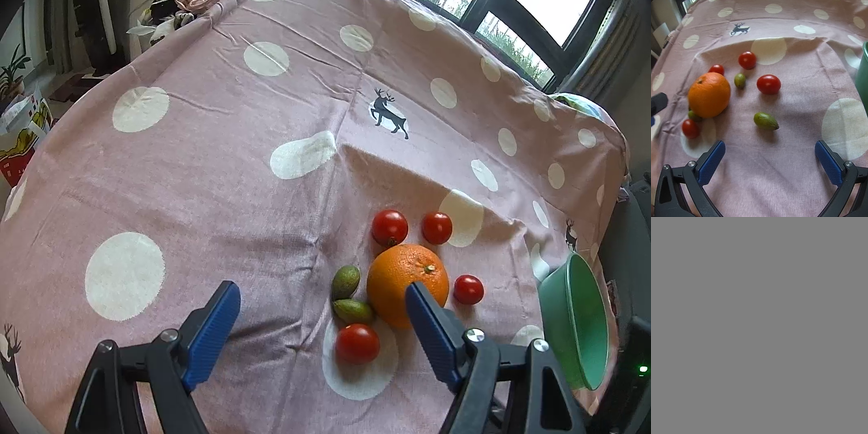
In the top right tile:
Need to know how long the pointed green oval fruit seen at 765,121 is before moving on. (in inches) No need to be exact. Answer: My estimate is 1 in.
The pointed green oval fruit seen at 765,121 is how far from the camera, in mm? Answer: Estimated at 111 mm.
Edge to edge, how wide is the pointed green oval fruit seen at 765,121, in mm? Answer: Just about 17 mm.
